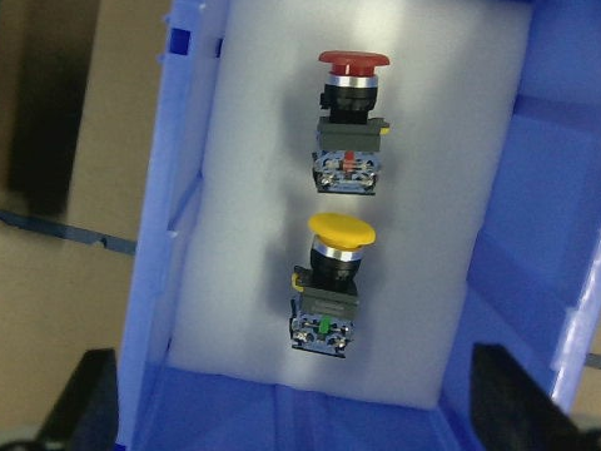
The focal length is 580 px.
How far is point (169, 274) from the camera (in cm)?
28.3
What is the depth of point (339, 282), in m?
0.34
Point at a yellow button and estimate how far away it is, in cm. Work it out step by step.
Pixel: (343, 232)
Endpoints: (308, 223), (374, 240)
Span in pixels = sqrt((374 - 308)**2 + (240 - 223)**2) = 68 px
Physical span ~ 3.9 cm
Distance from the camera = focal length * physical span / span in pixels = 580 * 3.9 / 68 = 33.3 cm
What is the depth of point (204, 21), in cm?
25.1
